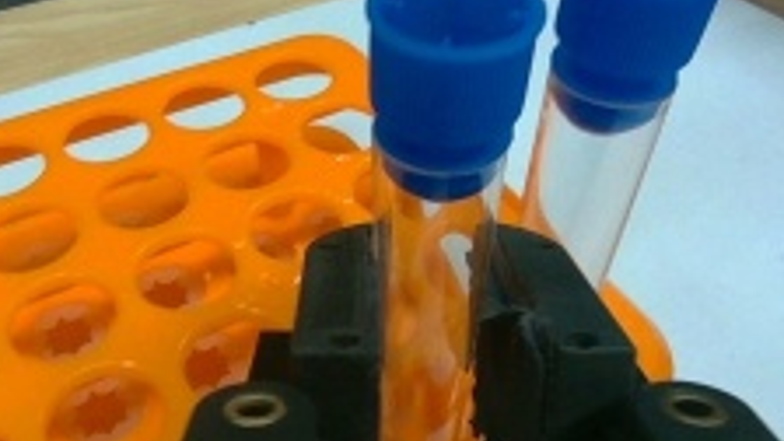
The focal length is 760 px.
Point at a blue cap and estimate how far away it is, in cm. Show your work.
Location: (456, 12)
Edges: (372, 80), (526, 80)
Size in the image = 526 - 372 = 154 px
Real size ≈ 1.2 cm
Distance from the camera = focal length · real size / size in the image = 760 · 1.2 / 154 = 5.9 cm
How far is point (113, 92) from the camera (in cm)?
17.2
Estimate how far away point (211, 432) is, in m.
0.068
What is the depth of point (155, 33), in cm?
32.2
